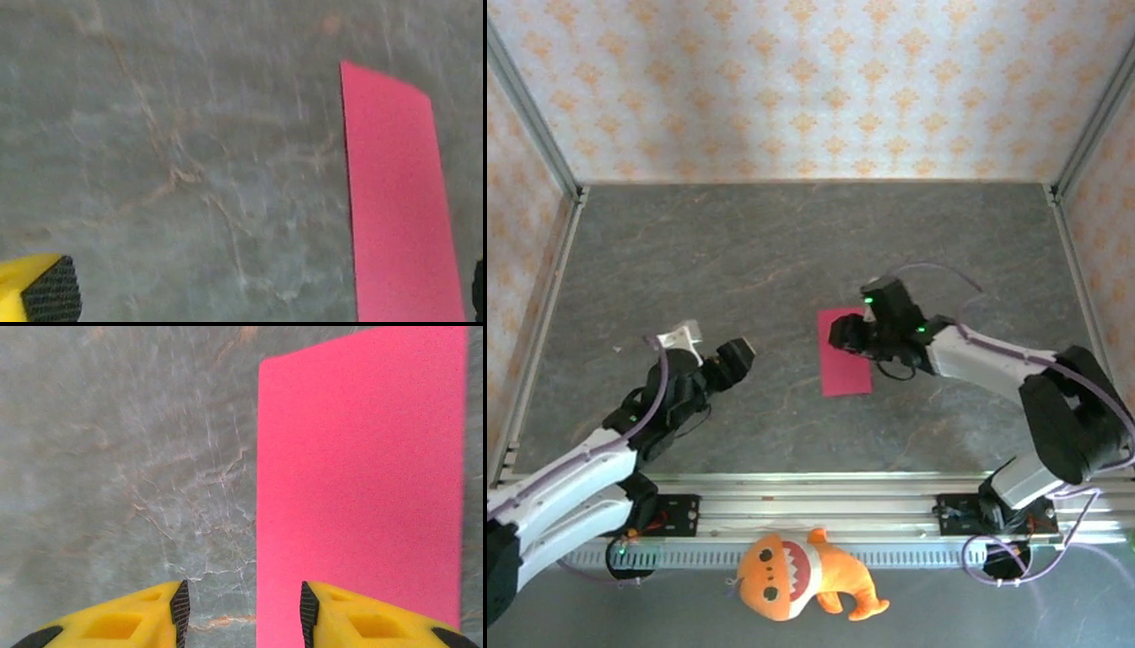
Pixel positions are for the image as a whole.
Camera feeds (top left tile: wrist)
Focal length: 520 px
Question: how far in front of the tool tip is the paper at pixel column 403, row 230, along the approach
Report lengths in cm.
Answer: About 16.9 cm

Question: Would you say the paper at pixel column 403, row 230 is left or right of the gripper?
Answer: Right

